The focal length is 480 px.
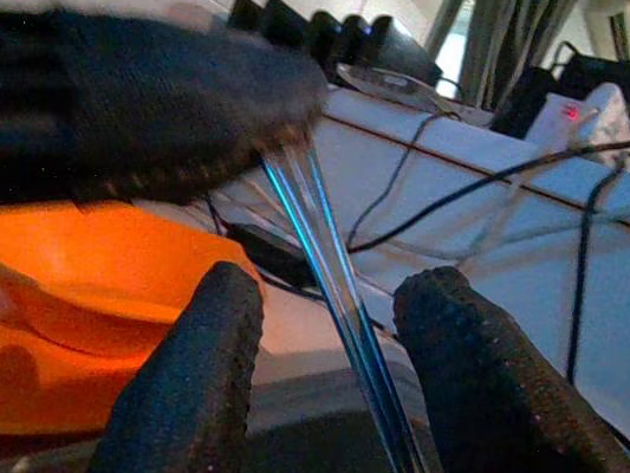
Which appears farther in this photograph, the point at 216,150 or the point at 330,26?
the point at 330,26

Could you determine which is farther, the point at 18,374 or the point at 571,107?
the point at 571,107

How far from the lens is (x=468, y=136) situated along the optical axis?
0.48 metres

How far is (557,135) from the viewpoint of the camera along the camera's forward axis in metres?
0.49

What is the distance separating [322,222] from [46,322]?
19.5cm

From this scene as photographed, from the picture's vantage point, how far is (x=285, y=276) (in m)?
0.55

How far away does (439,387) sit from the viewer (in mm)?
83

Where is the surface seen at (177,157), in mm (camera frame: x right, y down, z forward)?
(-26, -15, 88)

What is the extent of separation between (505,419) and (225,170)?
7.1 cm

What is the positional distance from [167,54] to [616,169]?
0.42 meters

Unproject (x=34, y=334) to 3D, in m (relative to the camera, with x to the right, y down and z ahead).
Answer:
(-0.158, 0.055, 0.258)

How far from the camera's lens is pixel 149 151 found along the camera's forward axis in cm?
8.1

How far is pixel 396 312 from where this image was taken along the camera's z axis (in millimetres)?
107

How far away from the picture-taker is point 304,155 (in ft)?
0.36

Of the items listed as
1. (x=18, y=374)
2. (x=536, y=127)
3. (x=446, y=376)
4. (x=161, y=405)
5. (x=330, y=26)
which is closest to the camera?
(x=161, y=405)

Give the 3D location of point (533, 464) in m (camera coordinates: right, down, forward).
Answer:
(0.028, 0.029, 0.060)

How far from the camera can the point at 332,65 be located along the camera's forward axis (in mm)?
701

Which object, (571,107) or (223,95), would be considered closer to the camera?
(223,95)

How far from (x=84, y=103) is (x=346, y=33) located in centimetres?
67.8

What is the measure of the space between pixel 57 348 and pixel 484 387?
25.3 centimetres

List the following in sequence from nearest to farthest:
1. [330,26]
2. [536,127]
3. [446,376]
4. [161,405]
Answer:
[161,405]
[446,376]
[536,127]
[330,26]

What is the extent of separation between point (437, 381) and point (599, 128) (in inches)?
17.13

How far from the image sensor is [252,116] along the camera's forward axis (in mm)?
95
